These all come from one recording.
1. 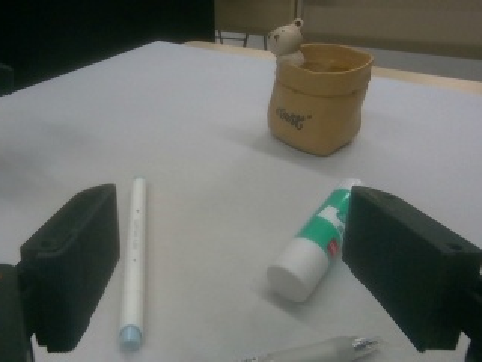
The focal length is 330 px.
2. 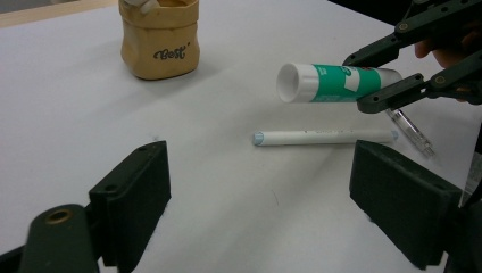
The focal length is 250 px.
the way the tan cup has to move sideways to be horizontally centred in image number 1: left.
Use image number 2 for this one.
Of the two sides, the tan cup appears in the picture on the left.
